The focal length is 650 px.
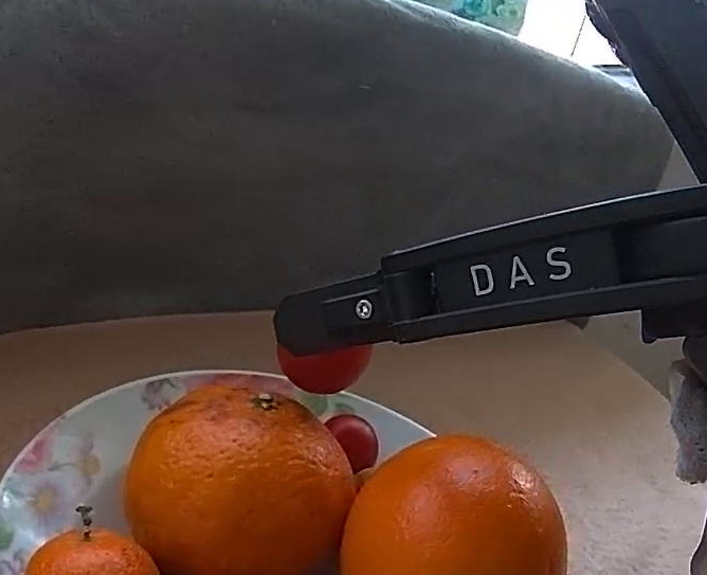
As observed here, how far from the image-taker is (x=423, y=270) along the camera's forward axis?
0.443 feet

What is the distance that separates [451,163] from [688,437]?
9.18 inches

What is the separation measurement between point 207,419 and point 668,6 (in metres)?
0.157

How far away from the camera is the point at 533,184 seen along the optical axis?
15.35 inches

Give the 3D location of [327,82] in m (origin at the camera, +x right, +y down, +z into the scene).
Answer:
(-0.011, -0.096, 0.291)

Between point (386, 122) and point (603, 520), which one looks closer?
point (603, 520)

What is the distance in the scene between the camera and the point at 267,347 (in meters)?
0.318

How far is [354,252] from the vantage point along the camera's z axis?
0.351 m

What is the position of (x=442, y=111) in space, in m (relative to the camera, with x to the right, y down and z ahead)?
(0.046, -0.094, 0.332)

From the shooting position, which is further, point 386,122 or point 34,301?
point 386,122

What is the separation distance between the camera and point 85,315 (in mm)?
282

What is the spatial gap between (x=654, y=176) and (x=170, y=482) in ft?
1.323

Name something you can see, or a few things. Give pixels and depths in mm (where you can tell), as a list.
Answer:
- tomato (324, 369)
- floral plate (47, 483): 183 mm
- small red fruit (356, 443)

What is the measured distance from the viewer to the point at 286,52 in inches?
10.78

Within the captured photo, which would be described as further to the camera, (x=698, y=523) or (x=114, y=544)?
(x=698, y=523)

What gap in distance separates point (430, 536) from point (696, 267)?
0.294ft

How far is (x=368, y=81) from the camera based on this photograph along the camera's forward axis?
0.991 ft

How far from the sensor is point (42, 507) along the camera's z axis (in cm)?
17.5
